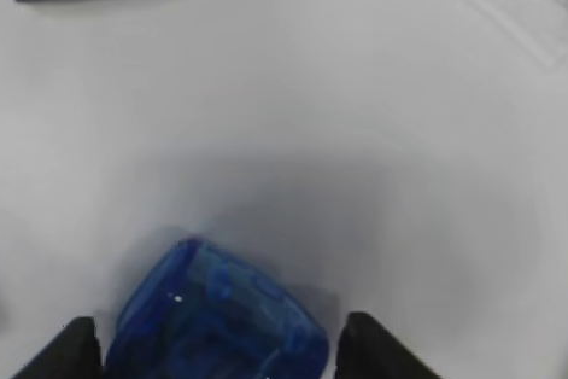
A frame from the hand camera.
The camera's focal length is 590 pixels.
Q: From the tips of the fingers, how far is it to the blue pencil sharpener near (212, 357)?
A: 1.1 centimeters
